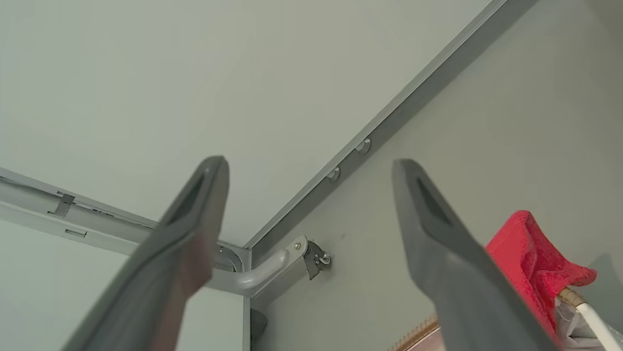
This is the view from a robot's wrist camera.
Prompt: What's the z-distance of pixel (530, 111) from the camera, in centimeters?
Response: That's 59.8 cm.

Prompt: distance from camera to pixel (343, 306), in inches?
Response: Estimated at 29.9 in.

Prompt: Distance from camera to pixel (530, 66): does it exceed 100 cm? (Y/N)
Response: N

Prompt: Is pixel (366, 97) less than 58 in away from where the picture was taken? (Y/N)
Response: Y

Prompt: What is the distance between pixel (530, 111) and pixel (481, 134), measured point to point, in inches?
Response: Close to 3.1 in.

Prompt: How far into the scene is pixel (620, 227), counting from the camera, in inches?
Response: Roughly 17.8 in.

